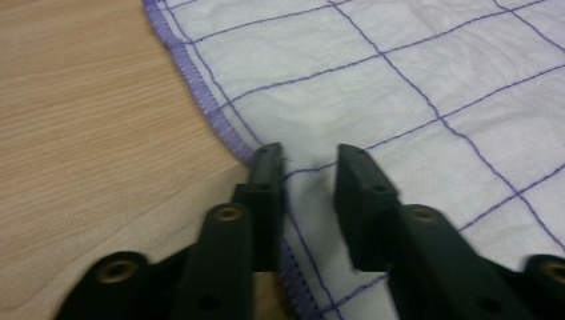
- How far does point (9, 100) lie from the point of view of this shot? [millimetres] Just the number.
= 126
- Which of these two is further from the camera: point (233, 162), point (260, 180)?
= point (233, 162)
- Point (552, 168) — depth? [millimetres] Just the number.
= 125
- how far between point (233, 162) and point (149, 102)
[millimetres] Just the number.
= 50
